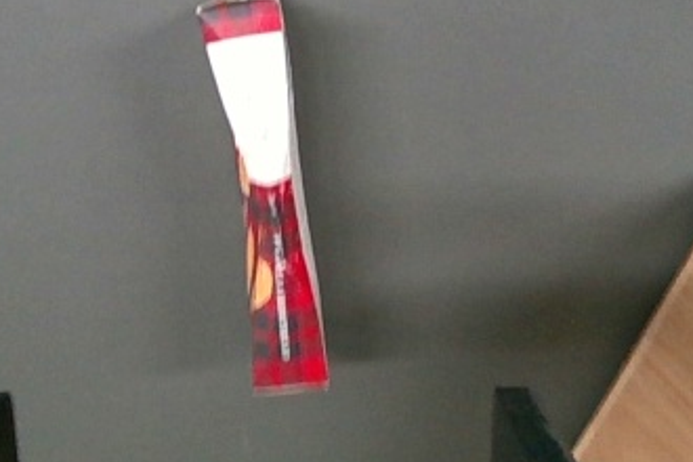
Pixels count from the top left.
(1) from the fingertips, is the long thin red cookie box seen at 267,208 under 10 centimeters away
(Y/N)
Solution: N
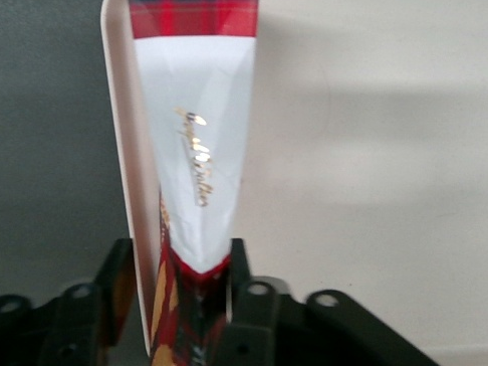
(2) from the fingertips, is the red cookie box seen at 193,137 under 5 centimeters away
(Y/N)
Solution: N
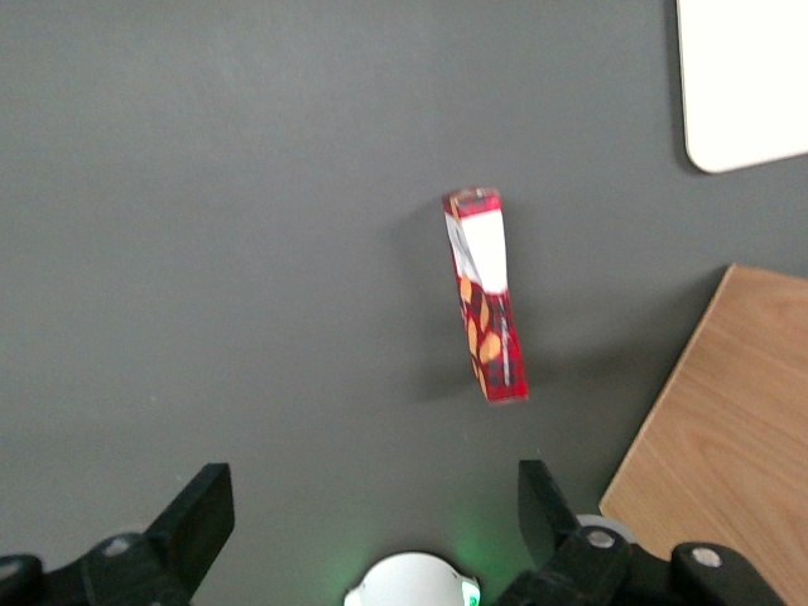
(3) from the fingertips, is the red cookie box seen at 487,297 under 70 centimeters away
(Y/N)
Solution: Y
